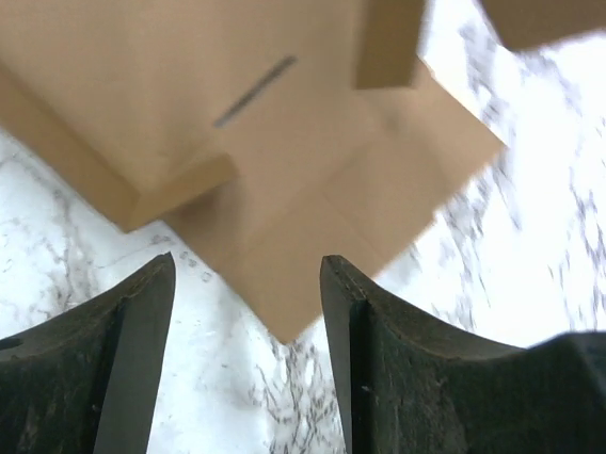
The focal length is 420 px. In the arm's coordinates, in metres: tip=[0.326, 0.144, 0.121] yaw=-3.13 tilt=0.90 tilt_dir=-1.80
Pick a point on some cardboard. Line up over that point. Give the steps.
Cardboard: at (182, 83)
Going straight down, the gripper lands at: (200, 239)
Gap right in the image ~ -0.011 m
Gap up in the image ~ 0.089 m
Image right, in the arm's axes = (cos(yaw), sin(yaw)) = (cos(-3.13), sin(-3.13)) = (-1.000, -0.012)
Image up, in the arm's axes = (-sin(yaw), cos(yaw)) = (0.012, -1.000)
Move = gap right * image right + gap up * image up = -0.011 * (-1.000, -0.012) + 0.089 * (0.012, -1.000) = (0.012, -0.089) m
Goal = tip + move = (0.326, 0.144) + (0.012, -0.089) = (0.338, 0.055) m
Distance to move = sqrt(0.012**2 + (-0.089)**2) = 0.090 m
Lined up already (within 0.02 m)? 0.090 >= 0.02, so no
